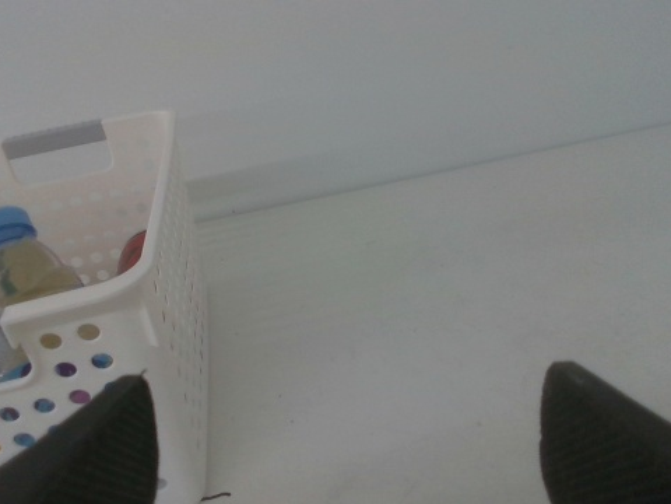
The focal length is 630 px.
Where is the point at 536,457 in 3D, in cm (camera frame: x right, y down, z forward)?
(10.3, 10.5, 32.5)

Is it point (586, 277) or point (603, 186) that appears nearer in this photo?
point (586, 277)

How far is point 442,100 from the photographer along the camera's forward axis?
0.618 m

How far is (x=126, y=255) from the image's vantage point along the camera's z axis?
16.93 inches

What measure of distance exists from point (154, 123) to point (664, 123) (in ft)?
1.704

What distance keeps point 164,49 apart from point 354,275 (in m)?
0.262

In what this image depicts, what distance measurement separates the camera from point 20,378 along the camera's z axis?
25.5cm

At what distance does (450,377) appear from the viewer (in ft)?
1.269

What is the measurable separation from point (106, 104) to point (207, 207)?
13.5 centimetres

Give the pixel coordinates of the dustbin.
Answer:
(168, 266)

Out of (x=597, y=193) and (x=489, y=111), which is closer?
(x=597, y=193)

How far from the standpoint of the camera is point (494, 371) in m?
0.385

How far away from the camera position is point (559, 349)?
15.46 inches

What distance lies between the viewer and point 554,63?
24.24 inches

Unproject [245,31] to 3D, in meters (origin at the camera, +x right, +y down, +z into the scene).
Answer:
(-0.080, -0.195, 0.562)

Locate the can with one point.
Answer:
(132, 251)

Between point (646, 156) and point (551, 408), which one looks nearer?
point (551, 408)

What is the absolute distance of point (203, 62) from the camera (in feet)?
1.870

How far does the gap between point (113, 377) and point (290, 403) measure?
0.493 feet
